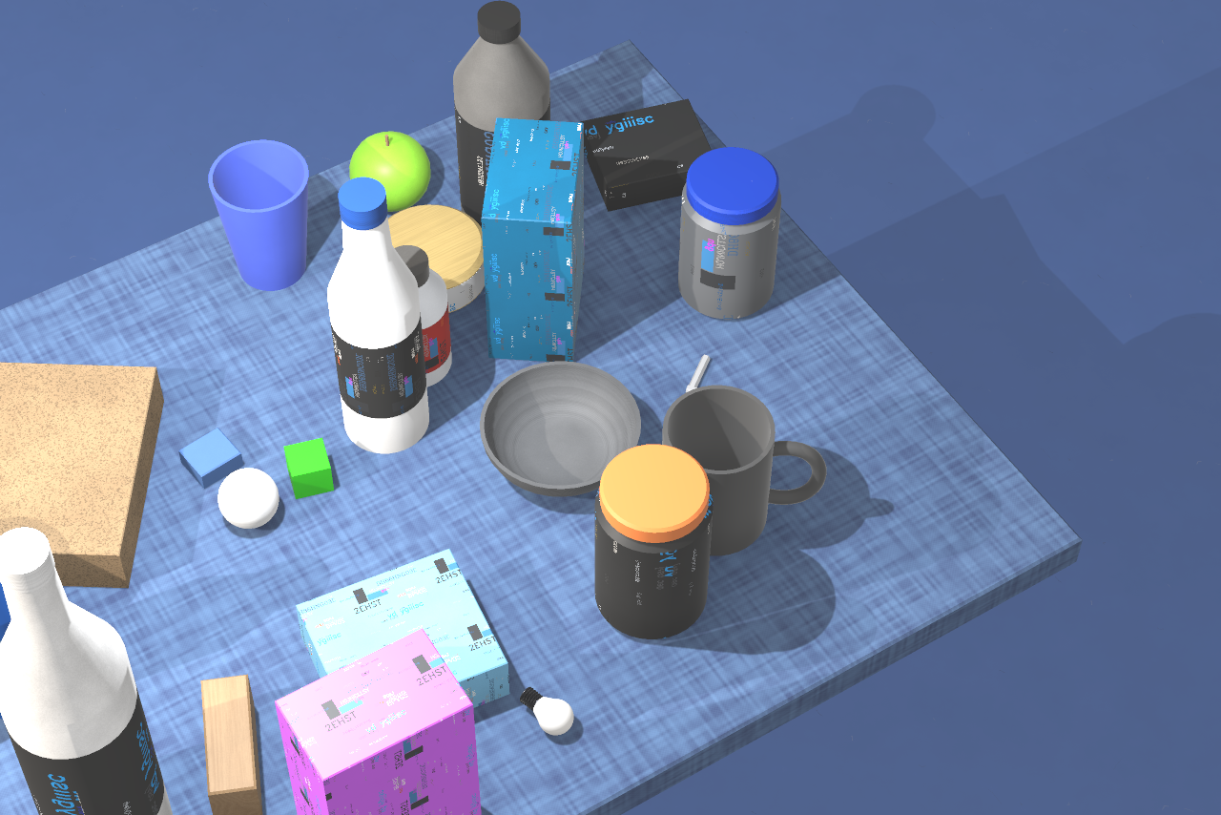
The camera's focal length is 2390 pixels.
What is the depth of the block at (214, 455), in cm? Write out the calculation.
Actual size ~ 3.5 cm
Opposite edges: (189, 471), (232, 445)
Apparent size = sqrt((232 - 189)**2 + (471 - 445)**2) = 50 px
Depth = focal length * actual size / apparent size = 2390 * 3.5 / 50 = 167.3 cm
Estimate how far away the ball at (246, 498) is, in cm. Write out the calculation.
Actual size ~ 4.0 cm
Opposite edges: (226, 519), (269, 477)
Apparent size = sqrt((269 - 226)**2 + (519 - 477)**2) = 60 px
Depth = focal length * actual size / apparent size = 2390 * 4.0 / 60 = 159.3 cm
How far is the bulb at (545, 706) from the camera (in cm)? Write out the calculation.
Actual size ~ 3.9 cm
Opposite edges: (527, 688), (568, 729)
Apparent size = sqrt((568 - 527)**2 + (729 - 688)**2) = 58 px
Depth = focal length * actual size / apparent size = 2390 * 3.9 / 58 = 160.7 cm
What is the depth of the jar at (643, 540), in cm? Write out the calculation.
Actual size ~ 7.2 cm
Opposite edges: (595, 540), (709, 542)
Apparent size = sqrt((709 - 595)**2 + (542 - 540)**2) = 114 px
Depth = focal length * actual size / apparent size = 2390 * 7.2 / 114 = 150.9 cm
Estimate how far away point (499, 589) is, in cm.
159.5
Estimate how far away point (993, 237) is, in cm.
262.2
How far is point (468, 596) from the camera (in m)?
1.544
